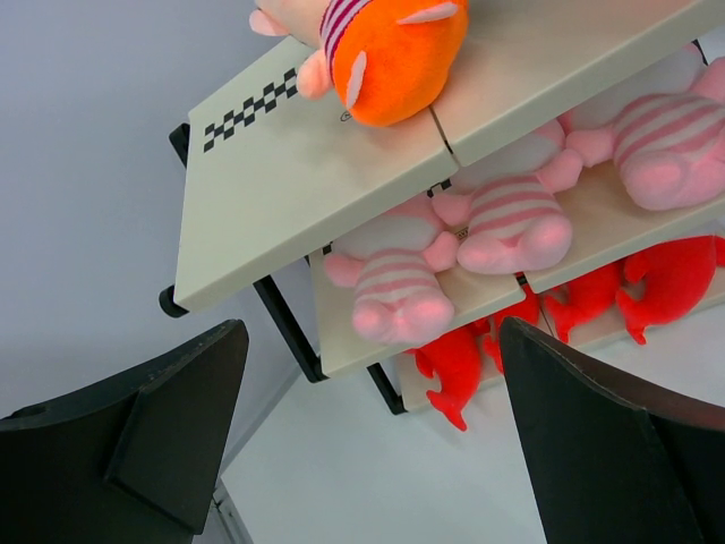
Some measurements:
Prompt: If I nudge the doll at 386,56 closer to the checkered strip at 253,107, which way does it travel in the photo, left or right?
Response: Left

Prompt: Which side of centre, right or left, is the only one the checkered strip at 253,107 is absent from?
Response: Right

